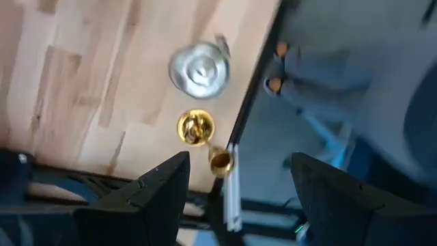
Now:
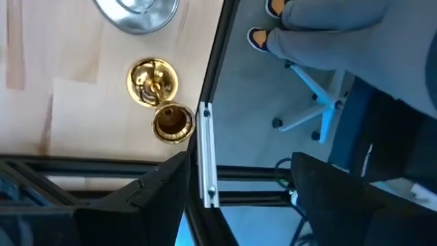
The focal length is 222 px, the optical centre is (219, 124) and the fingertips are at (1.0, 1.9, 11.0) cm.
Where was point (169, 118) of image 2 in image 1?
[218, 159]
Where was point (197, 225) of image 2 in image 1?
[223, 244]
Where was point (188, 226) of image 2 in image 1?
[215, 244]
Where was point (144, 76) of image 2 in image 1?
[192, 123]
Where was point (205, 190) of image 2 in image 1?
[230, 217]
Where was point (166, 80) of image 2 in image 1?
[207, 126]
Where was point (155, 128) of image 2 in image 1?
[211, 166]
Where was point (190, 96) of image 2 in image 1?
[222, 138]
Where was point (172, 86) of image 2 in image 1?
[210, 130]
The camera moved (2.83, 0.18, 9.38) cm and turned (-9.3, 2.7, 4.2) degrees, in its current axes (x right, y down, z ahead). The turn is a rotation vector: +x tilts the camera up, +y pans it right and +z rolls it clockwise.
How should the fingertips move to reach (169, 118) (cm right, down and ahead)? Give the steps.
Match in image 1: (218, 159)
Lens distortion: small
With the camera's turn undone = (218, 159) rotated by (9.3, -2.7, -4.2) degrees = (209, 123)
Disparity in x = 209 - 169 = 40 px
Pixels from centre = 209 - 219 = -10 px
Depth = (focal length * move right - pixels from centre * move ahead) / disparity = (222 * 2.83 - (-10) * 9.38) / 40 = (628.26 - (-93.8)) / 40 = 722.06 / 40 = 18.1 cm
Right of the camera = (x - centre x) * depth / focal length = (169 - 219) * 18.1 / 222 = -4.1 cm
Down from the camera = (y - centre y) * depth / focal length = (118 - 124) * 18.1 / 222 = -0.5 cm
From the fingertips = (right, down, depth) - fingertips = (-4.1, -0.5, 18.1) - (1.0, 1.9, 11.0) = (-5.1, -2.4, 7.1) cm
Would closing now pinch that exact spot? no
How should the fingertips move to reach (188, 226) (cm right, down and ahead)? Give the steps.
Match in image 1: (215, 244)
Lens distortion: small
With the camera's turn undone = (215, 244) rotated by (9.3, -2.7, -4.2) degrees = (212, 201)
Disparity in y = 201 - 226 = -25 px
Pixels from centre = 201 - 124 = 77 px
Depth = (focal length * move down - pixels from centre * move ahead) / disparity = (222 * 0.18 - 77 * 9.38) / (-25) = (39.96 - 722.26) / (-25) = -682.3 / (-25) = 27.3 cm
Right of the camera = (x - centre x) * depth / focal length = (188 - 219) * 27.3 / 222 = -3.8 cm
Down from the camera = (y - centre y) * depth / focal length = (226 - 124) * 27.3 / 222 = 12.5 cm
From the fingertips = (right, down, depth) - fingertips = (-3.8, 12.5, 27.3) - (1.0, 1.9, 11.0) = (-4.8, 10.6, 16.3) cm
Would closing now pinch that exact spot? no
